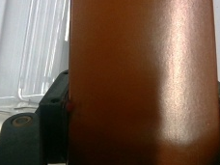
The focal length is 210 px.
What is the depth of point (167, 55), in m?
0.078
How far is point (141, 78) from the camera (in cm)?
7.8
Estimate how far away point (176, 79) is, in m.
0.077
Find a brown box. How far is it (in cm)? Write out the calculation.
Location: (143, 58)
Endpoints: (69, 76), (216, 76)
Size in pixels = 216 - 69 = 147 px
Physical size: about 5.5 cm
Depth = focal length * physical size / size in pixels = 210 * 5.5 / 147 = 7.9 cm
